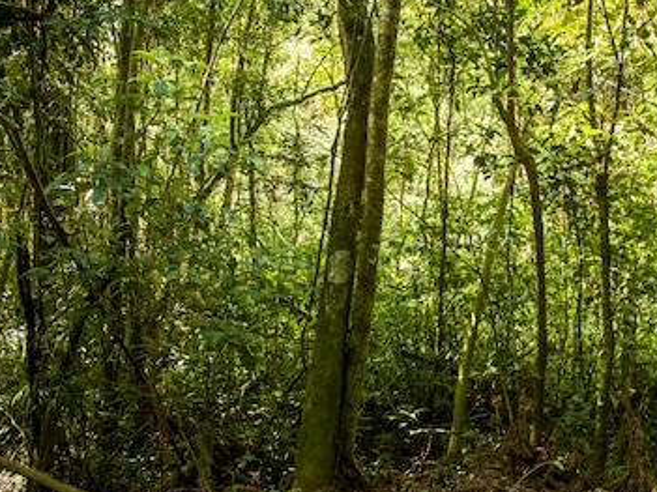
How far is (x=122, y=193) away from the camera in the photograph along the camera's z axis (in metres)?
4.44

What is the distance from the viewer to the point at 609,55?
4668 mm

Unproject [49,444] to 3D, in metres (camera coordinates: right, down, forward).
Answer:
(-1.79, 1.28, 4.93)

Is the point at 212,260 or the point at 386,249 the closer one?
the point at 212,260

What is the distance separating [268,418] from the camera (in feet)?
18.7

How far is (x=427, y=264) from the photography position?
7.16 m

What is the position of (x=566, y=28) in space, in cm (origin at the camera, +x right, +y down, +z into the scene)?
(192, -176, 557)

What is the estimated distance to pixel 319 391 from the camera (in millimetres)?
4977

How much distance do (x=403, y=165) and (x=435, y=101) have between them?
701 millimetres

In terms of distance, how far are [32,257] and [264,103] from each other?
309cm

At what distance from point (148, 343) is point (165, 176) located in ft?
3.86

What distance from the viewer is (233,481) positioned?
218 inches

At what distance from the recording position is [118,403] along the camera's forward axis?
225 inches

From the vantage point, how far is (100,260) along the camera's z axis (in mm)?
4261

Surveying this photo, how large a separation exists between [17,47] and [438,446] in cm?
455

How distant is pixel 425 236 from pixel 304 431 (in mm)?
2799

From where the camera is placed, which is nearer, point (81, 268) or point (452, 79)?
point (81, 268)

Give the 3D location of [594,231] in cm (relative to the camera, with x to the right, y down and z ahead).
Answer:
(227, -13, 594)

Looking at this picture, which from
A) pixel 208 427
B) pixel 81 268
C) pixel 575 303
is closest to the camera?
pixel 81 268

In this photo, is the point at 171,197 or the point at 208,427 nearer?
the point at 171,197

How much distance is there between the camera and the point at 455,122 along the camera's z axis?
7.79 metres

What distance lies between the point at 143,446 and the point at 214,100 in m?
3.79

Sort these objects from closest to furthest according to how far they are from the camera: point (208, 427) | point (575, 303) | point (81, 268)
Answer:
point (81, 268) → point (208, 427) → point (575, 303)
